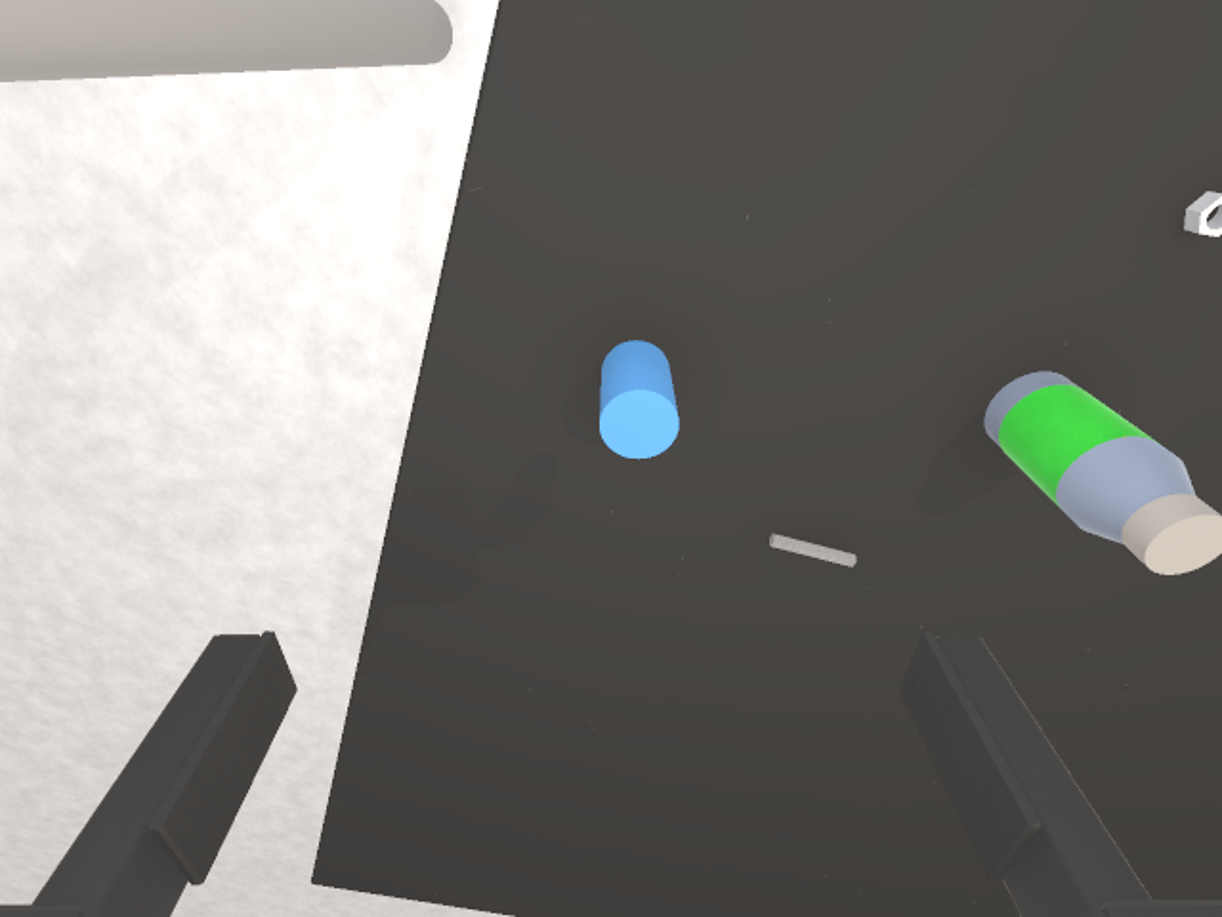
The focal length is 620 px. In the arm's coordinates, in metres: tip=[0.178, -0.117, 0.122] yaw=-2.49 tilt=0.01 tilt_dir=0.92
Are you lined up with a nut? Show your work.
Nut: pixel (1201, 214)
Spot straight below the gripper: (609, 269)
Offset right in the image ~ 0.254 m
Offset up in the image ~ 0.028 m
Image right, in the arm's axes = (cos(yaw), sin(yaw)) = (cos(-2.49), sin(-2.49)) = (-0.795, -0.606)
Image up, in the arm's axes = (-sin(yaw), cos(yaw)) = (0.606, -0.795)
Move = offset right * image right + offset up * image up = 0.254 * (-0.795, -0.606) + 0.028 * (0.606, -0.795) = (-0.185, -0.176) m
New position = tip + move = (0.178, -0.117) + (-0.185, -0.176) = (-0.007, -0.293) m
Length of the move = sqrt((-0.185)**2 + (-0.176)**2) = 0.255 m
Lined up (within 0.02 m)? 0.255 >= 0.02, so no
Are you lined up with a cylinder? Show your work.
Cylinder: pixel (636, 402)
Spot straight below the gripper: (609, 269)
Offset right in the image ~ 0.013 m
Offset up in the image ~ -0.041 m
Image right, in the arm's axes = (cos(yaw), sin(yaw)) = (cos(-2.49), sin(-2.49)) = (-0.795, -0.606)
Image up, in the arm's axes = (-sin(yaw), cos(yaw)) = (0.606, -0.795)
Move = offset right * image right + offset up * image up = 0.013 * (-0.795, -0.606) + (-0.041) * (0.606, -0.795) = (-0.035, 0.025) m
New position = tip + move = (0.178, -0.117) + (-0.035, 0.025) = (0.143, -0.092) m
Length of the move = sqrt((-0.035)**2 + 0.025**2) = 0.043 m
Lined up (within 0.02 m)? 0.043 >= 0.02, so no
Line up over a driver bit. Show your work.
Driver bit: pixel (812, 549)
Spot straight below the gripper: (609, 269)
Offset right in the image ~ 0.123 m
Offset up in the image ~ -0.163 m
Image right, in the arm's axes = (cos(yaw), sin(yaw)) = (cos(-2.49), sin(-2.49)) = (-0.795, -0.606)
Image up, in the arm's axes = (-sin(yaw), cos(yaw)) = (0.606, -0.795)
Move = offset right * image right + offset up * image up = 0.123 * (-0.795, -0.606) + (-0.163) * (0.606, -0.795) = (-0.197, 0.055) m
New position = tip + move = (0.178, -0.117) + (-0.197, 0.055) = (-0.019, -0.062) m
Length of the move = sqrt((-0.197)**2 + 0.055**2) = 0.205 m
Lined up before the move (within 0.02 m)? 0.205 >= 0.02, so no
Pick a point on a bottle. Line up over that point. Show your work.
Bottle: pixel (1104, 472)
Spot straight below the gripper: (609, 269)
Offset right in the image ~ 0.205 m
Offset up in the image ~ -0.059 m
Image right, in the arm's axes = (cos(yaw), sin(yaw)) = (cos(-2.49), sin(-2.49)) = (-0.795, -0.606)
Image up, in the arm's axes = (-sin(yaw), cos(yaw)) = (0.606, -0.795)
Move = offset right * image right + offset up * image up = 0.205 * (-0.795, -0.606) + (-0.059) * (0.606, -0.795) = (-0.199, -0.077) m
New position = tip + move = (0.178, -0.117) + (-0.199, -0.077) = (-0.021, -0.194) m
Length of the move = sqrt((-0.199)**2 + (-0.077)**2) = 0.213 m
Lined up before the move (within 0.02 m)? 0.213 >= 0.02, so no
